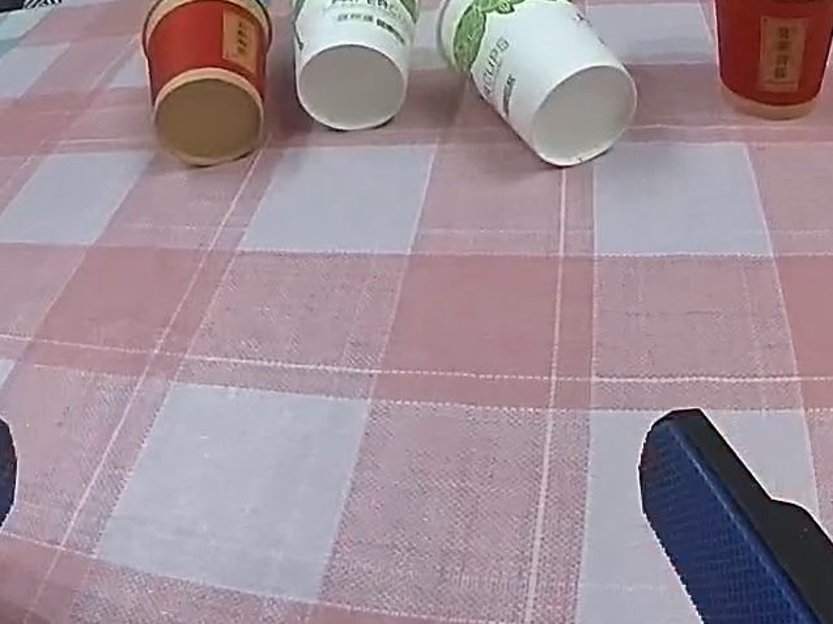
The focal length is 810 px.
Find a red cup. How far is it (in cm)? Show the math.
Position in the image: (207, 32)
Edge pixels: (148, 73), (266, 73)
Apparent size = 266 - 148 = 118 px
Real size ≈ 5.9 cm
Depth = focal length × real size / apparent size = 810 × 5.9 / 118 = 40.5 cm
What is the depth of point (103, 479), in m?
0.256
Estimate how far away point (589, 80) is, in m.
0.311
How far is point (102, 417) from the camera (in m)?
0.279
